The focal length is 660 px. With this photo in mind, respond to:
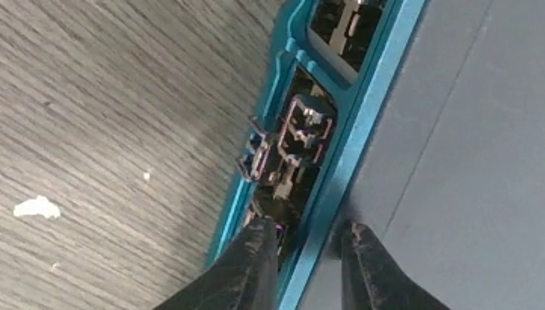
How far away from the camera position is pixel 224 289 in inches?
3.93

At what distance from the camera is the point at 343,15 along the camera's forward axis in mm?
134

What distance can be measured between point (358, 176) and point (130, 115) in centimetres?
5.7

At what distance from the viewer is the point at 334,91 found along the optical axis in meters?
0.136

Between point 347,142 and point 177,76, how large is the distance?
48mm

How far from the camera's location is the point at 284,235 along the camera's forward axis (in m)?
0.150

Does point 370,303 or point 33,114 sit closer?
point 370,303

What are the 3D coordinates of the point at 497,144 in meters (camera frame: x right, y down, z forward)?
(0.053, -0.003, 0.151)

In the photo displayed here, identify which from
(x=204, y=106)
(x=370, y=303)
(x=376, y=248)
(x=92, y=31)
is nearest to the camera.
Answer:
(x=370, y=303)

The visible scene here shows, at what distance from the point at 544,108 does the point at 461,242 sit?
41 mm

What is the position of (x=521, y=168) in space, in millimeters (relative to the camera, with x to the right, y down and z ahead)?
(63, 3, 160)

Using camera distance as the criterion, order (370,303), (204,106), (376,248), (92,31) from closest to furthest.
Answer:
1. (370,303)
2. (376,248)
3. (92,31)
4. (204,106)

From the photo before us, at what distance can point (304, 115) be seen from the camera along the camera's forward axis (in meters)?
0.140

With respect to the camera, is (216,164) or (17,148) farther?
(216,164)

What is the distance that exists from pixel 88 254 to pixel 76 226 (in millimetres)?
11

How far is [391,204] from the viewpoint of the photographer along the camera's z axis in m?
0.148

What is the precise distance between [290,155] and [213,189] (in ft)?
0.145

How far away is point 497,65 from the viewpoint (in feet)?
0.445

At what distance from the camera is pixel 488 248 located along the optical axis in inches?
6.87

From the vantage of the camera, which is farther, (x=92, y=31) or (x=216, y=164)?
(x=216, y=164)

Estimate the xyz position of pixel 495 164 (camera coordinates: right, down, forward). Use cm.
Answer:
(5.4, 0.2, 15.5)

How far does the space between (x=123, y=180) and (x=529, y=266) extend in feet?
0.390

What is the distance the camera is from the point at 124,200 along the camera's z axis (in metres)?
0.172
